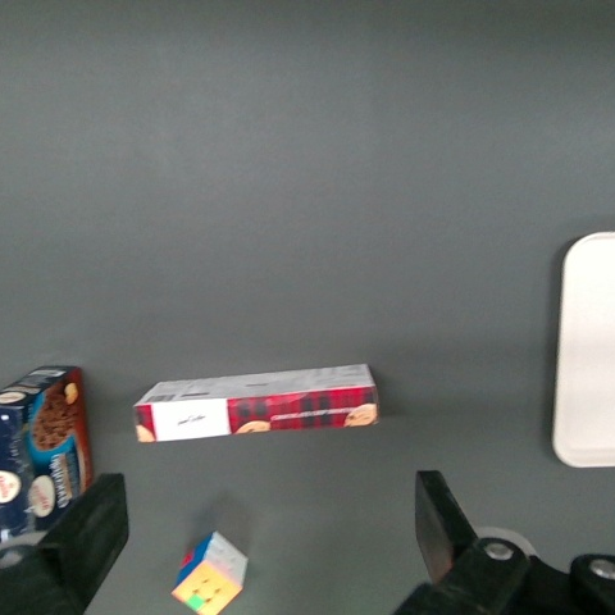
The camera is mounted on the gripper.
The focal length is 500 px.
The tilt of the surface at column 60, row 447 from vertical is 5°.
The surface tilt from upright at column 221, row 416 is 87°.
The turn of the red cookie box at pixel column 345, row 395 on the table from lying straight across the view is 5°.
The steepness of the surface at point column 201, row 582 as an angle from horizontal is 8°.
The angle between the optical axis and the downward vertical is 10°.
